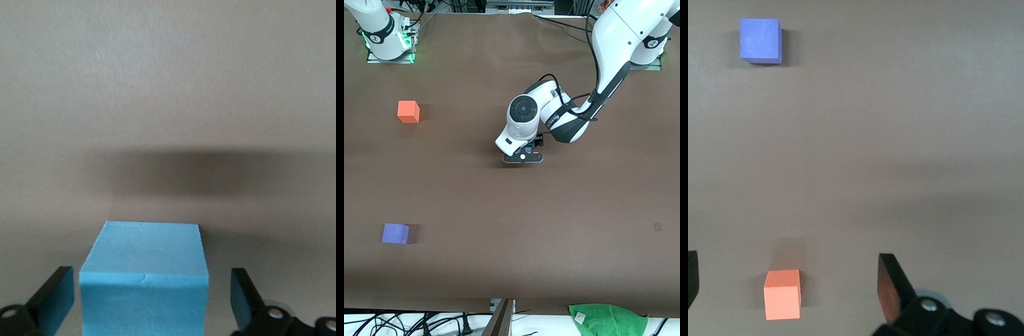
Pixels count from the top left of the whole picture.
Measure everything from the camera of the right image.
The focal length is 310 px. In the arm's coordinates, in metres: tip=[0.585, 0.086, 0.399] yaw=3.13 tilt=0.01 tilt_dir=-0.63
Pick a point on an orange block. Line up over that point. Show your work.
Orange block: pixel (781, 294)
Going straight down, the gripper lands at: (805, 156)
Gap right in the image ≈ -0.043 m
Gap up in the image ≈ -0.242 m
Image right, in the arm's axes = (cos(yaw), sin(yaw)) = (cos(3.13), sin(3.13)) = (-1.000, 0.012)
Image up, in the arm's axes = (-sin(yaw), cos(yaw)) = (-0.012, -1.000)
Move = gap right × image right + gap up × image up = -0.043 × (-1.000, 0.012) + (-0.242) × (-0.012, -1.000) = (0.046, 0.241) m
Goal = tip + move = (0.585, 0.086) + (0.046, 0.241) = (0.631, 0.327) m
Distance to move = √(0.046² + 0.241²) = 0.245 m
Lined up already (within 0.02 m)? 0.245 ≥ 0.02, so no
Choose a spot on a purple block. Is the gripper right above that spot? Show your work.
Purple block: pixel (761, 40)
Going straight down, the gripper lands at: (805, 156)
Gap right in the image ≈ -0.062 m
Gap up in the image ≈ 0.191 m
Image right, in the arm's axes = (cos(yaw), sin(yaw)) = (cos(3.13), sin(3.13)) = (-1.000, 0.012)
Image up, in the arm's axes = (-sin(yaw), cos(yaw)) = (-0.012, -1.000)
Move = gap right × image right + gap up × image up = -0.062 × (-1.000, 0.012) + 0.191 × (-0.012, -1.000) = (0.060, -0.192) m
Goal = tip + move = (0.585, 0.086) + (0.060, -0.192) = (0.645, -0.106) m
Distance to move = √(0.060² + (-0.192)²) = 0.201 m
Lined up (within 0.02 m)? 0.201 ≥ 0.02, so no
